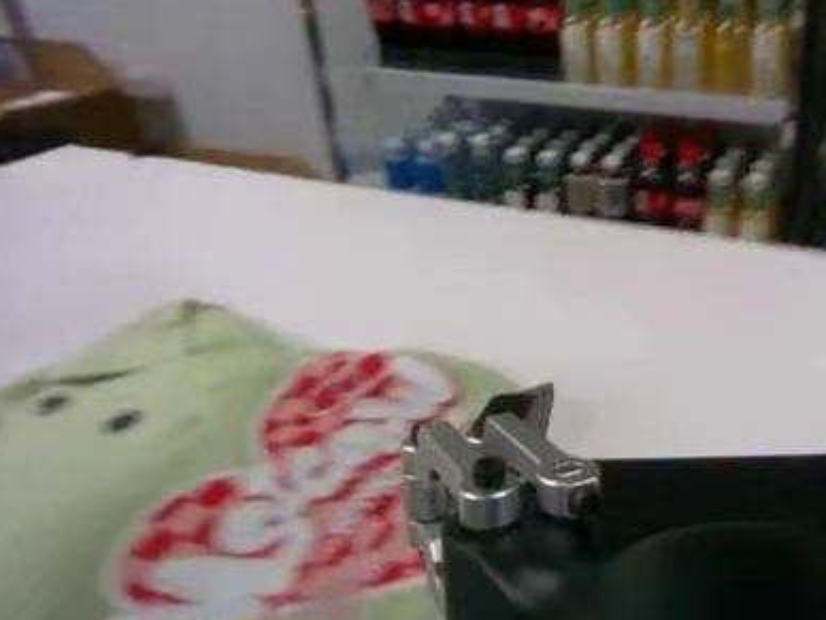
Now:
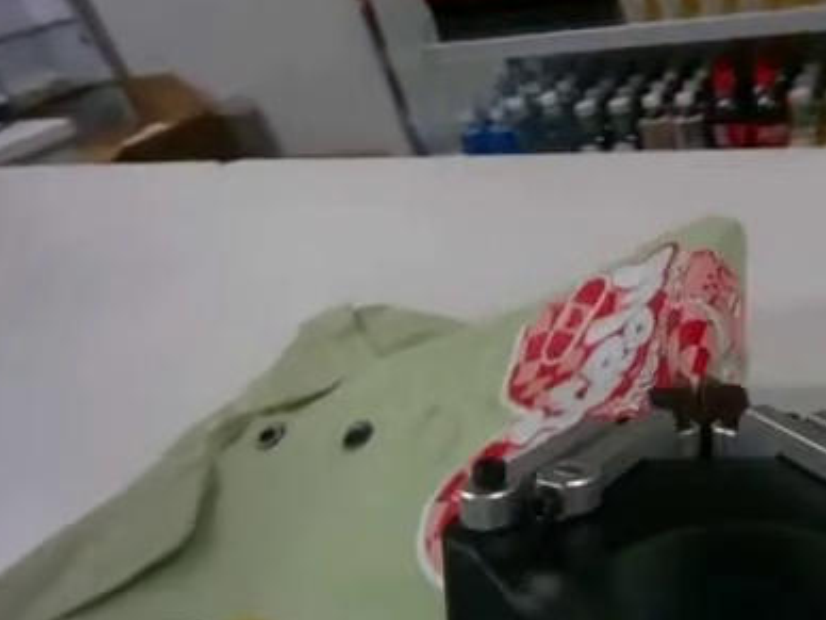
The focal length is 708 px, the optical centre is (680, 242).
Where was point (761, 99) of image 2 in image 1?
[683, 174]
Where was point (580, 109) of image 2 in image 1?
[510, 155]
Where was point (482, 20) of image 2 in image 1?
[426, 54]
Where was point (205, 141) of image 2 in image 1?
[105, 119]
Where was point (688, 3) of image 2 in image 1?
[627, 74]
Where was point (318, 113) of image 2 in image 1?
[237, 112]
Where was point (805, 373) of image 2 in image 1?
[665, 438]
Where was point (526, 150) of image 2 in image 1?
[451, 189]
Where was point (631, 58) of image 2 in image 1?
[566, 115]
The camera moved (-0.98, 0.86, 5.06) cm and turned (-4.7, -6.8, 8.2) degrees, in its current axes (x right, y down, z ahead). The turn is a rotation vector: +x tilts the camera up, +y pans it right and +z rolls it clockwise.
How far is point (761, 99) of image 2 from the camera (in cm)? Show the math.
Same point in image 1: (683, 174)
Lens distortion: small
With the camera's turn undone = (683, 174) rotated by (4.7, 6.8, -8.2) degrees = (754, 108)
Parallax in y = 108 - 99 = 9 px, too small to triangulate
Depth by eye ~ 131.4 cm
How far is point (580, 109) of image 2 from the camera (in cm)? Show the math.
Same point in image 1: (510, 155)
Lens distortion: small
With the camera's turn undone = (510, 155) rotated by (4.7, 6.8, -8.2) degrees = (580, 117)
Parallax in y = 117 - 109 = 8 px, too small to triangulate
Depth by eye ~ 142.2 cm
